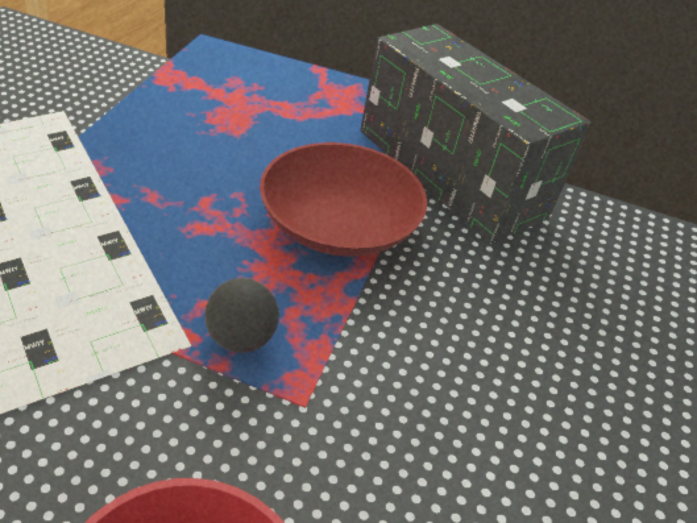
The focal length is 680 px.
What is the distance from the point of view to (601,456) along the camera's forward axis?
42.1 cm

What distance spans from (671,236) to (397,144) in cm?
23.1

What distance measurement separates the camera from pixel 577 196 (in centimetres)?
60.6

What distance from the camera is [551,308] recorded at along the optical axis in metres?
0.503

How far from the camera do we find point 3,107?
0.588 meters

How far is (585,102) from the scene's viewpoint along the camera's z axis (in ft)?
3.025

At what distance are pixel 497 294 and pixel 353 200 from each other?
133mm

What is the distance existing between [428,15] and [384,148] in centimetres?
39.3

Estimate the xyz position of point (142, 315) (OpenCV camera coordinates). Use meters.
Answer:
(-0.135, 0.036, 0.440)

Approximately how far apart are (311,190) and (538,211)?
0.178 meters

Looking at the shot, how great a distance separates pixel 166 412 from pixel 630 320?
1.071 ft

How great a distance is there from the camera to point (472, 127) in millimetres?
514

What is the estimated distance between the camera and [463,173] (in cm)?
53.9

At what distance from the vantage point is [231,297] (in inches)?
15.88

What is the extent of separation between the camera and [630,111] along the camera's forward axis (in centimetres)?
91.0

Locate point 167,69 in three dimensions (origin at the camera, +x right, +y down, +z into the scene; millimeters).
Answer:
(-181, -194, 669)

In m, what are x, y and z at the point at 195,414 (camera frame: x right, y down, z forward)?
(-0.090, 0.090, 0.396)
